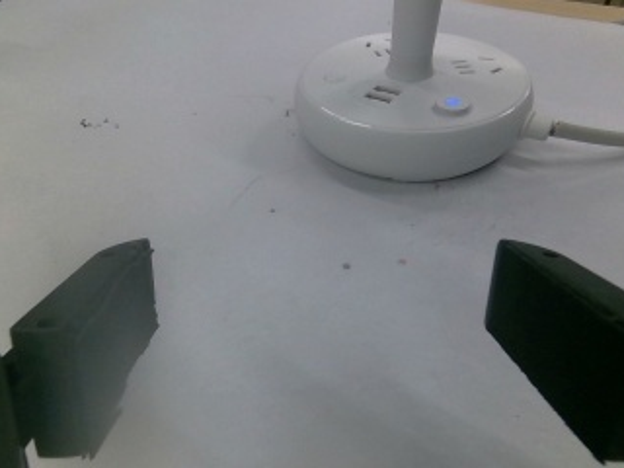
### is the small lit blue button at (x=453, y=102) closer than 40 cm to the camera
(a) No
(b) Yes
b

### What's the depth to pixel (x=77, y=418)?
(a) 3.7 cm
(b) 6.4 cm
b

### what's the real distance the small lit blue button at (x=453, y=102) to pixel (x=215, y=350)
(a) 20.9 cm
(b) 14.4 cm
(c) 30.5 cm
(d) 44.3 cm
b

